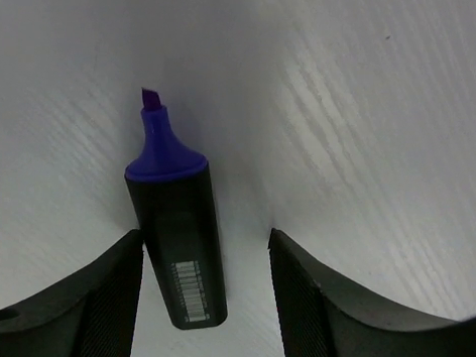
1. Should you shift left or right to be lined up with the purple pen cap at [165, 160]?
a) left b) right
a) left
